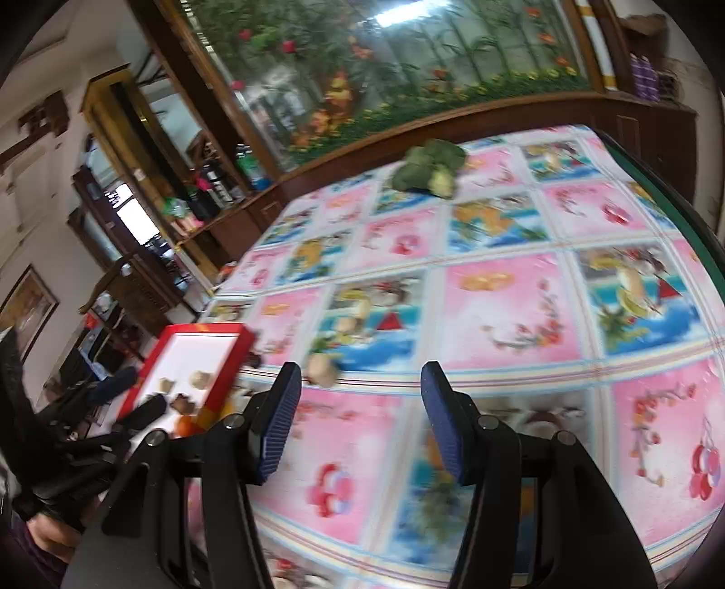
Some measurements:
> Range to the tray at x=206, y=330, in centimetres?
40.5 centimetres
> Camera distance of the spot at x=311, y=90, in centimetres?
108.0 centimetres
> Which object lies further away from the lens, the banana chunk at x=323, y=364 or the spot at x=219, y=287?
the spot at x=219, y=287
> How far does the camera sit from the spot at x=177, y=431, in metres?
0.250 metres
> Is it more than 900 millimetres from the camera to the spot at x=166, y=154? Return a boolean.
true
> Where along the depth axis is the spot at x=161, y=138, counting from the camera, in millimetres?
1565 millimetres
